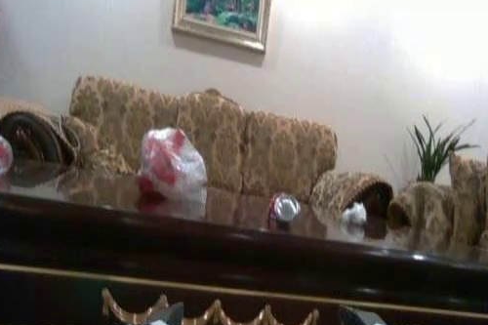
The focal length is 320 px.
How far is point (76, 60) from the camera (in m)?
2.524
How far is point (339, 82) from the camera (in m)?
2.888
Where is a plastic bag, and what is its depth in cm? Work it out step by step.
Position in the image: (172, 173)
Opposite edges: (141, 162), (204, 166)
Apparent size = sqrt((204 - 141)^2 + (166 - 162)^2) = 63 px
Real size ≈ 15.9 cm
Distance from the camera = focal length * real size / apparent size = 320 * 15.9 / 63 = 80.8 cm
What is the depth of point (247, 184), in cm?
243.4
